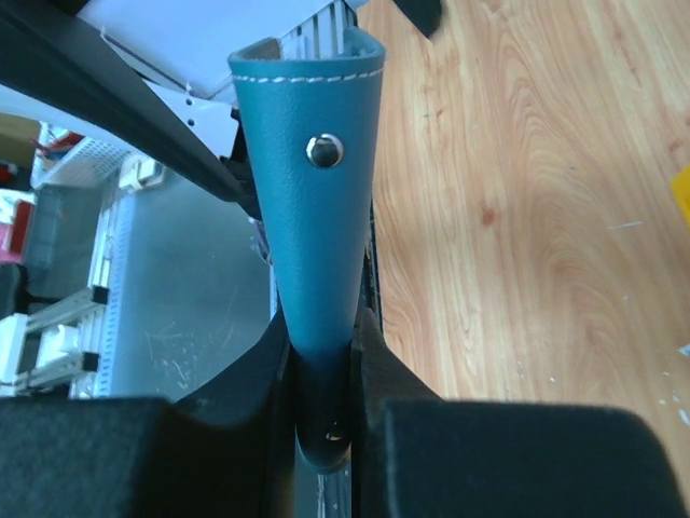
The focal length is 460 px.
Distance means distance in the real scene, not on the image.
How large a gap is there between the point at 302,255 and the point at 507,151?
359 mm

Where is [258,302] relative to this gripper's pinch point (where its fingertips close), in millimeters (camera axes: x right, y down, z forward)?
(-96, 32, 392)

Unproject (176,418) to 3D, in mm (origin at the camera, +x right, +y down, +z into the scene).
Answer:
(-15, 14, 40)

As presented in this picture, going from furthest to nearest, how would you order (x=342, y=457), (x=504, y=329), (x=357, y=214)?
(x=504, y=329)
(x=342, y=457)
(x=357, y=214)

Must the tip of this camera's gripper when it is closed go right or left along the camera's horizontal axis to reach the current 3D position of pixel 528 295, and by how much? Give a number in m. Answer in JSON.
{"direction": "right", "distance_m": 0.148}

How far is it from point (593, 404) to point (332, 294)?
0.286 meters

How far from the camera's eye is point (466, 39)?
470 mm

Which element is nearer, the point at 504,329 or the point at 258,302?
the point at 504,329

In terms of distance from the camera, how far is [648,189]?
0.329 meters

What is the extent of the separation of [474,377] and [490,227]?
0.126 metres

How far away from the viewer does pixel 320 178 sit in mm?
87

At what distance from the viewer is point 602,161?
0.354 m

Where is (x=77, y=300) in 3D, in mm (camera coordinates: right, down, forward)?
(-456, 71, 789)

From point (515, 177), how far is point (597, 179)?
64 mm

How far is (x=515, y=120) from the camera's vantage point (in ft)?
1.344

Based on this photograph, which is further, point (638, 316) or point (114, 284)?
point (114, 284)

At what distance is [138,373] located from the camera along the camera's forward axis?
0.651m

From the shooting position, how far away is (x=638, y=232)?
0.325m

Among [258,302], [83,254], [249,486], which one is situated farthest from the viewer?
[83,254]

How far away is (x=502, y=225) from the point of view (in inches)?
15.29

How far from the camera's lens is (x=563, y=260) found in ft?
1.149

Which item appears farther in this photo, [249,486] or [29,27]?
[29,27]

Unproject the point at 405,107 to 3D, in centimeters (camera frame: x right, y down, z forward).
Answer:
(6.5, -16.2, 49.2)

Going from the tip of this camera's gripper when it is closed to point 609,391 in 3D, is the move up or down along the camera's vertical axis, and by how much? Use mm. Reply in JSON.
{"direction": "down", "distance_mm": 70}

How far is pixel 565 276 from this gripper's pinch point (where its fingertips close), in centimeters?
26.1

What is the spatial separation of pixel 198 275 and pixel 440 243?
1.170 feet
